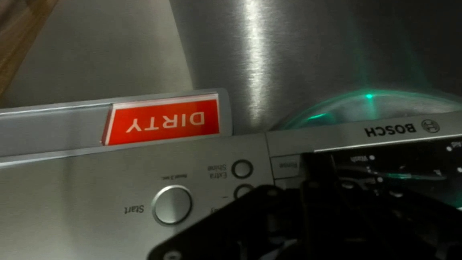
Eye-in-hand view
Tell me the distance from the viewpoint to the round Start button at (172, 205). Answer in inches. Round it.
7 inches
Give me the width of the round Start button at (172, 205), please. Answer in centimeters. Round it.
2 centimeters
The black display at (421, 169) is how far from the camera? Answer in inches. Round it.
7 inches
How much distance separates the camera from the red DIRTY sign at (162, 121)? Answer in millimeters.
212 millimeters
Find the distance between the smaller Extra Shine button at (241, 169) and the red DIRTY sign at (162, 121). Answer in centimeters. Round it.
7 centimeters
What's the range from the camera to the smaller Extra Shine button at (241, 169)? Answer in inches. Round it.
7 inches
